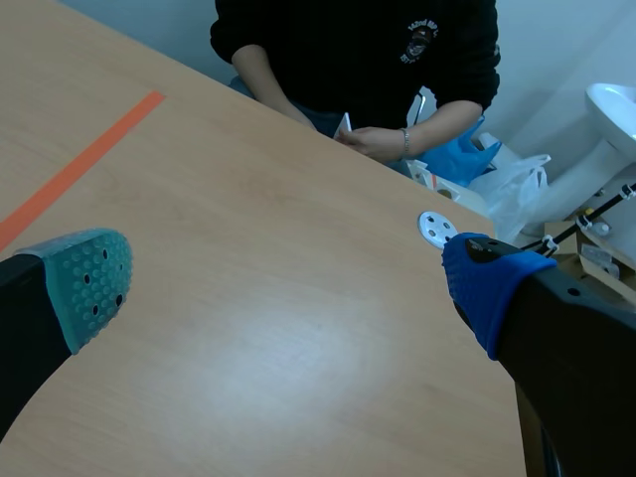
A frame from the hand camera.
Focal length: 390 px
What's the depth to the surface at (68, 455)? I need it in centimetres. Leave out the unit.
28.4
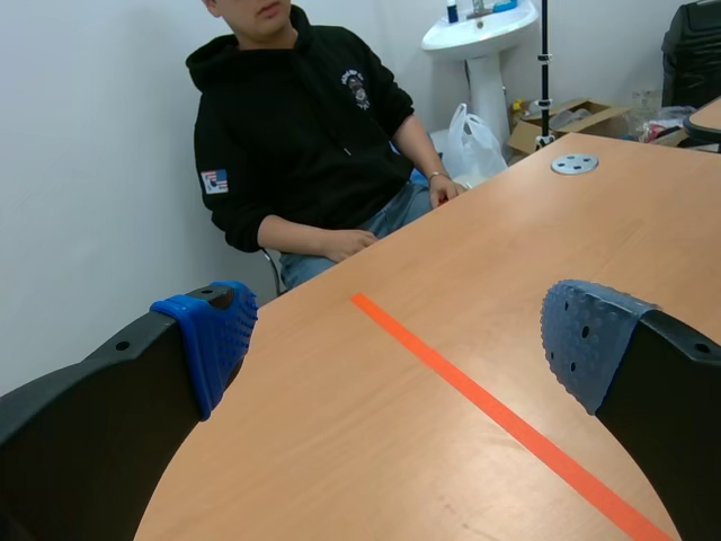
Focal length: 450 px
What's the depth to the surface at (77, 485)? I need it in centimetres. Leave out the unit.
6.8
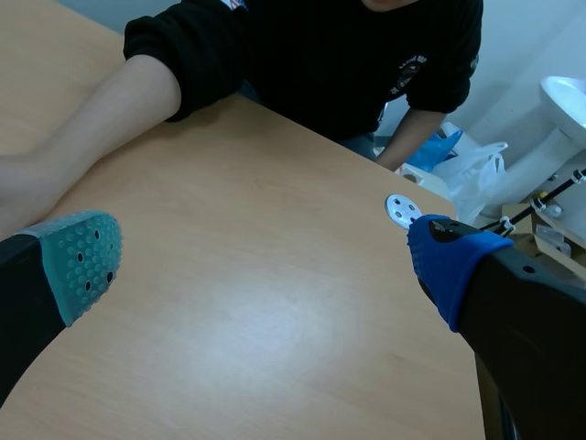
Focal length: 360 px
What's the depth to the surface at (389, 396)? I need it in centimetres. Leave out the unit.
41.0
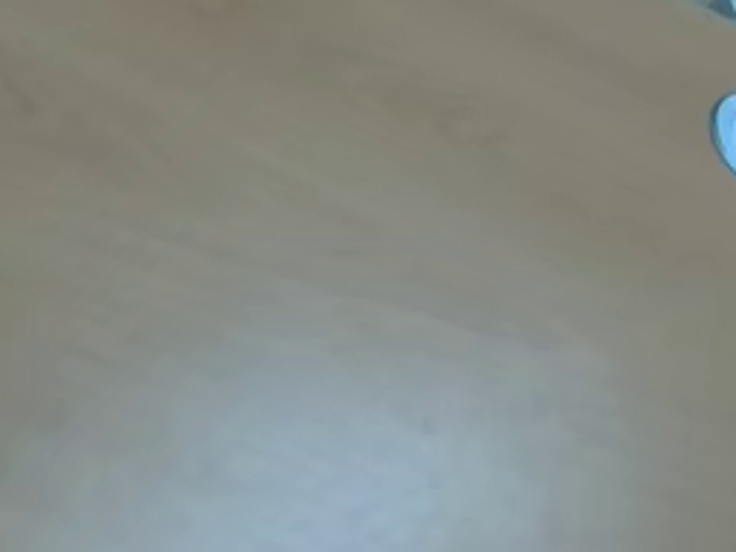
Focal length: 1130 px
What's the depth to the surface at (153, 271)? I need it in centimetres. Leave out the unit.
43.4
